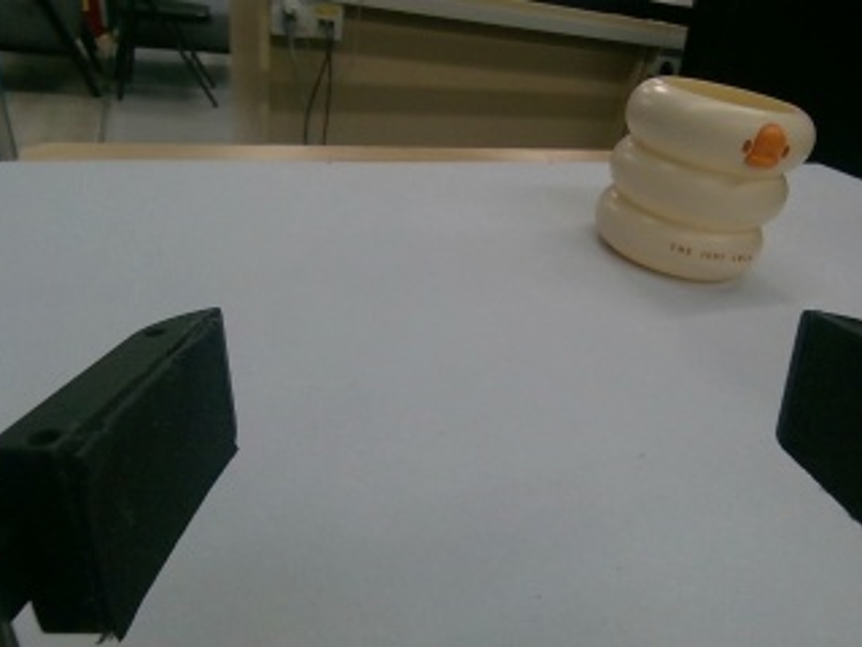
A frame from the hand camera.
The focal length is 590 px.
Confirm or deny: the cream ribbed holder at <715, 141> is wider than 20 cm. (yes/no)
Answer:
no
